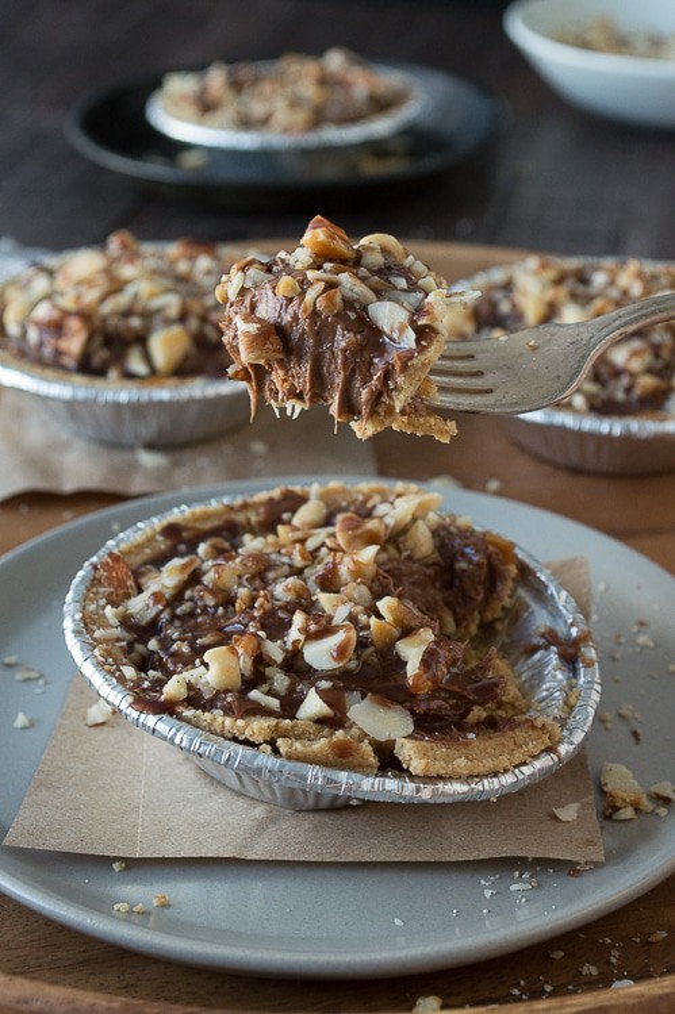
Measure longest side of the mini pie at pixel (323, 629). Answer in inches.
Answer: 4 inches
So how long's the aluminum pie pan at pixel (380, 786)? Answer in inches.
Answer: 4 inches
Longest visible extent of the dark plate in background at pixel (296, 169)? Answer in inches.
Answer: 8 inches
